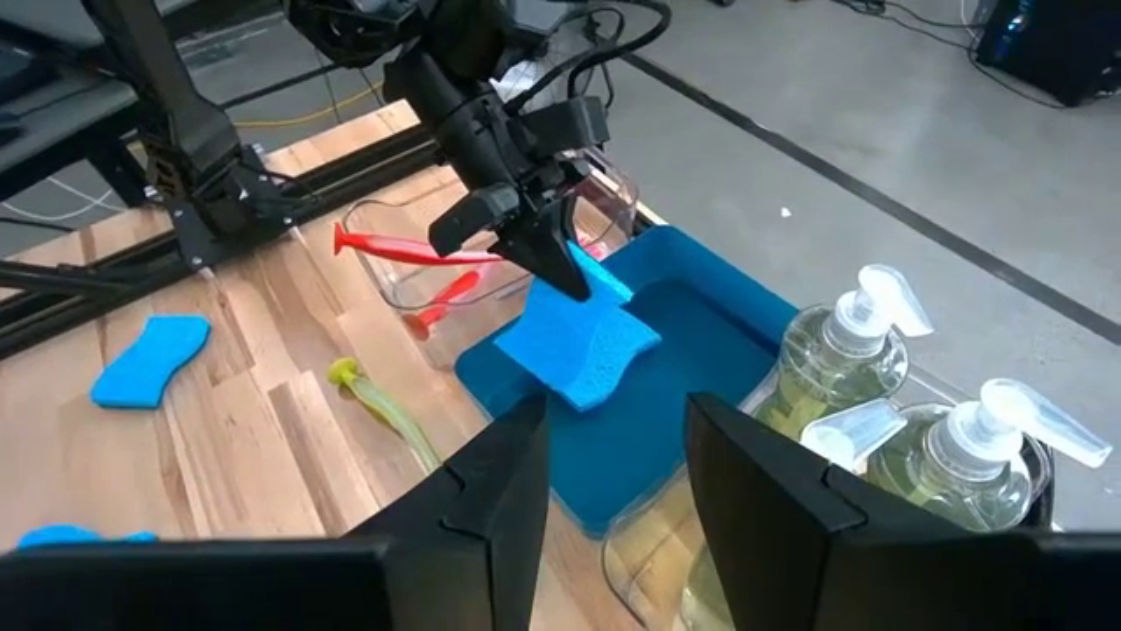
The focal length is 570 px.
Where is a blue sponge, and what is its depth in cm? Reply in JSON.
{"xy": [130, 384], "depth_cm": 54.3}
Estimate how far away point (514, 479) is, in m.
0.071
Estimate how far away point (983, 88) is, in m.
2.203
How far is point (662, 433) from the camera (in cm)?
48.6
